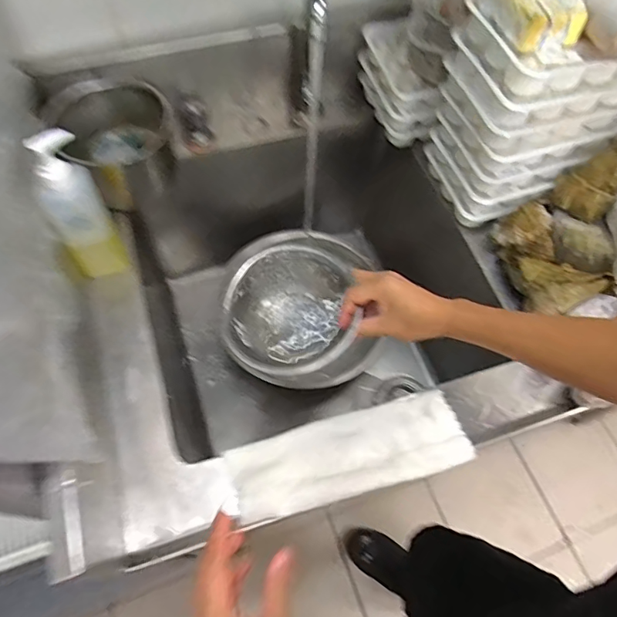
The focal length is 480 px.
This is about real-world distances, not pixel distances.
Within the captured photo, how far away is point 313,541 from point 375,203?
35.74 inches

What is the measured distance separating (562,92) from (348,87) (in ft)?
1.364

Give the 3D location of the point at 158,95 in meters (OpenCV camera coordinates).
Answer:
(-0.235, -0.334, 0.749)

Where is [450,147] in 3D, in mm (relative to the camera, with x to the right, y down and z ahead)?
(223, -252, 750)

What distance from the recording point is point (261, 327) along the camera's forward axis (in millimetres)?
631

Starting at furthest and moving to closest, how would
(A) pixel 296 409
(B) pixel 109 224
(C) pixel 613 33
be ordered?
(A) pixel 296 409, (B) pixel 109 224, (C) pixel 613 33

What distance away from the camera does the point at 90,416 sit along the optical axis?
0.517 meters

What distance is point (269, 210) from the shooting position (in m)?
1.059

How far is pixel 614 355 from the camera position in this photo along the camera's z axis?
452 mm

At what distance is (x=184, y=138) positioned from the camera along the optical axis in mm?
834

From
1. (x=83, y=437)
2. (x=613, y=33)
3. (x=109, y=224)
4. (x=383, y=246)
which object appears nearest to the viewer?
(x=83, y=437)

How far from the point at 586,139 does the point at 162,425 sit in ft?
2.342

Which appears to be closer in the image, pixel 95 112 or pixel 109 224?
pixel 109 224

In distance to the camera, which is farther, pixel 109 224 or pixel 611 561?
pixel 611 561

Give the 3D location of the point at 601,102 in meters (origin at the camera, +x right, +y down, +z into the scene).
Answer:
(0.392, -0.274, 0.639)

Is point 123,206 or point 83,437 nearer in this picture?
point 83,437

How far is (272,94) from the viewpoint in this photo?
899mm

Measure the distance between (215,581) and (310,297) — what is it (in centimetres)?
35.7

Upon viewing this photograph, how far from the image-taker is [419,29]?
0.708 metres

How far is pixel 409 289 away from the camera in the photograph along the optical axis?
0.561 m

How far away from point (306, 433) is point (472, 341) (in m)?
0.231

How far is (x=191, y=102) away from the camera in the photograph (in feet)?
2.630

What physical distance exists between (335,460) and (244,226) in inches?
25.51
